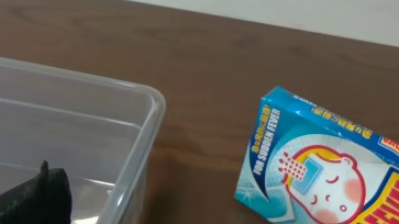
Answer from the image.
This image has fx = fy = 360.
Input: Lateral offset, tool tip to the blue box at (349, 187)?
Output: Right: 6.7 cm.
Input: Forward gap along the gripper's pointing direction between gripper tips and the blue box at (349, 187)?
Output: 10.9 cm.
